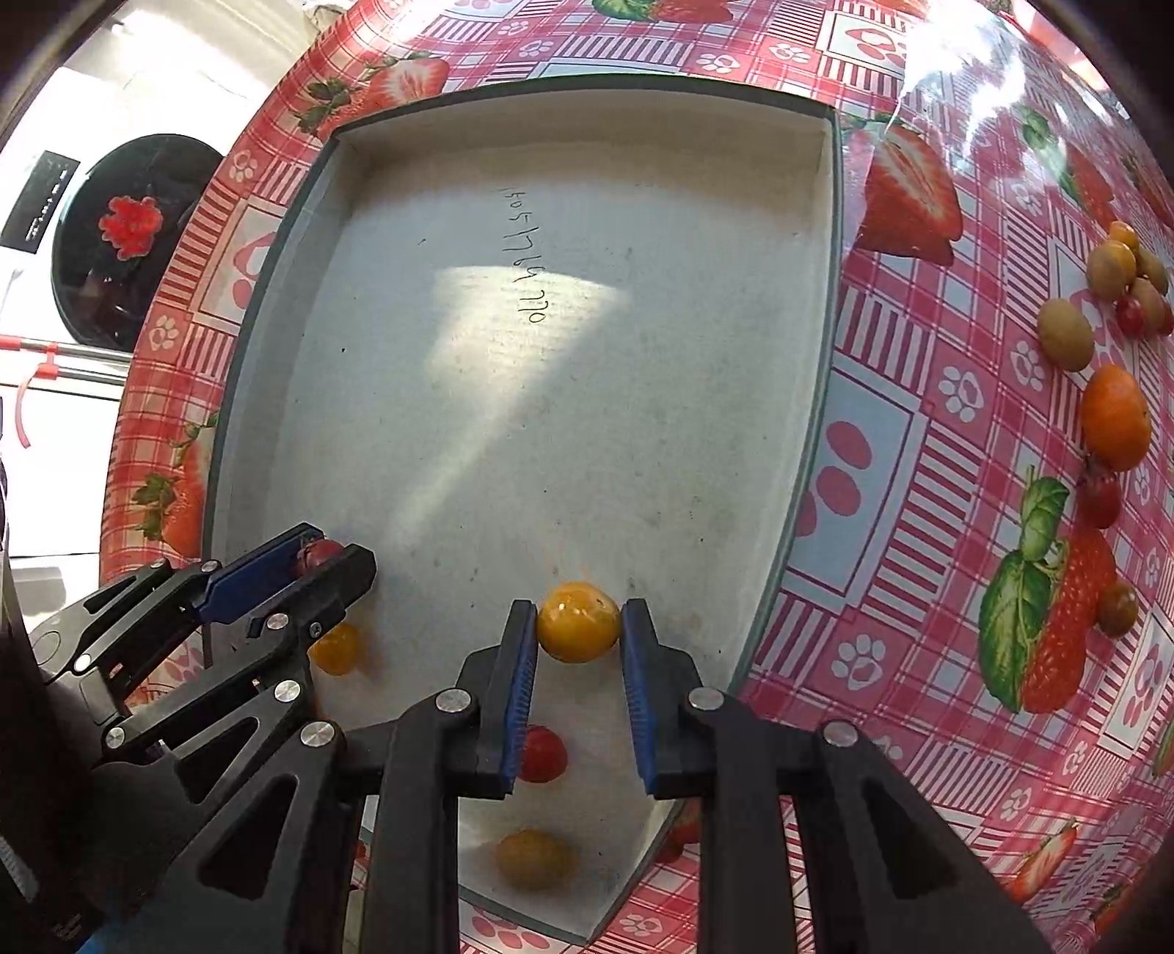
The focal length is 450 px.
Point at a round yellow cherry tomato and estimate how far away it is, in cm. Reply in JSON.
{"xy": [578, 621], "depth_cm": 11.3}
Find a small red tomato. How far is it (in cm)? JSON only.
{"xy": [541, 753], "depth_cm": 12.6}
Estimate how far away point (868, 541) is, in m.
0.116
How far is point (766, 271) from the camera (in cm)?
11.8
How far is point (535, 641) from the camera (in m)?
0.109
